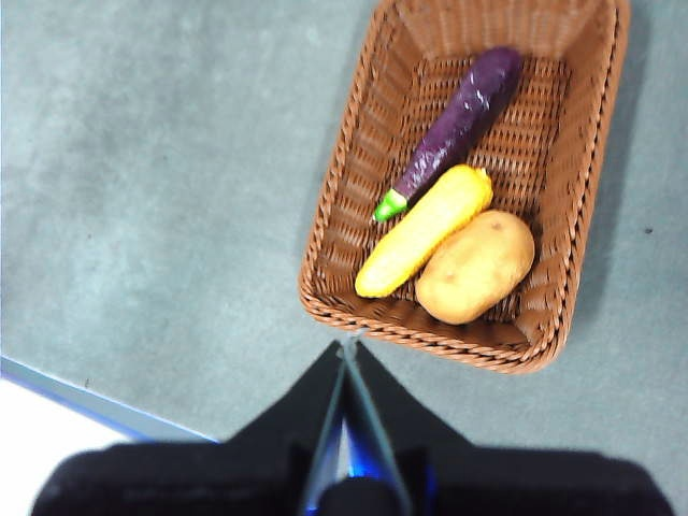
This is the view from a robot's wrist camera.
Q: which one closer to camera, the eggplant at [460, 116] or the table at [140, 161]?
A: The eggplant.
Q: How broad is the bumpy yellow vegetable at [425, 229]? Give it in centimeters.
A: 3.5 centimeters.
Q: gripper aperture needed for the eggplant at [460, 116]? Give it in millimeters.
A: 36 millimeters.
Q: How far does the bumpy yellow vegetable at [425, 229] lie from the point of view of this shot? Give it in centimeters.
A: 36.1 centimeters.
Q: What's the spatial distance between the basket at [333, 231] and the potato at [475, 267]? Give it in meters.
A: 0.116 meters.
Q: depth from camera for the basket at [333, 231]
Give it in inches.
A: 15.1 inches.
